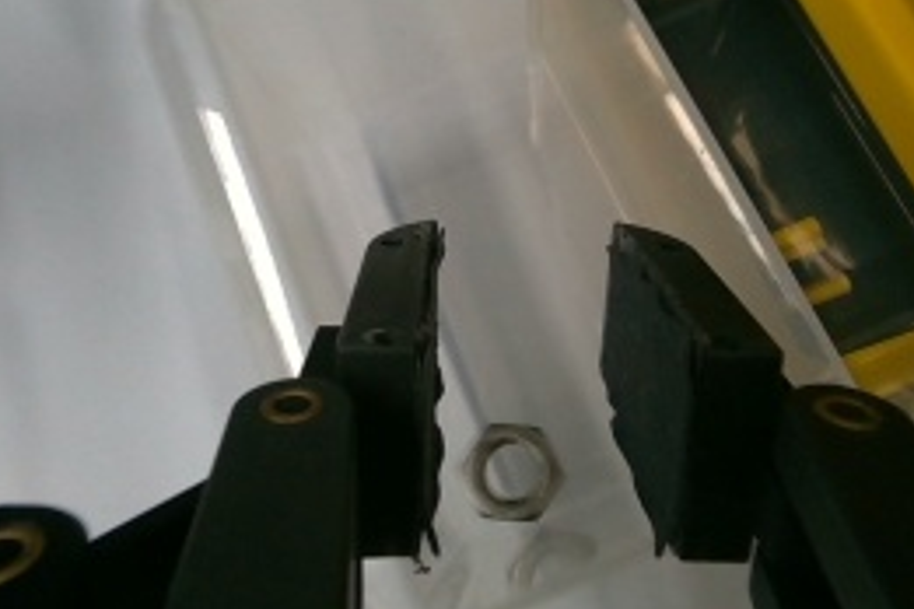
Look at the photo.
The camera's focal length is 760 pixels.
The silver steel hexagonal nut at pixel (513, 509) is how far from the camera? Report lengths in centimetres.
17
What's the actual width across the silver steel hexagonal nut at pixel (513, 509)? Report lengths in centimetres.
2
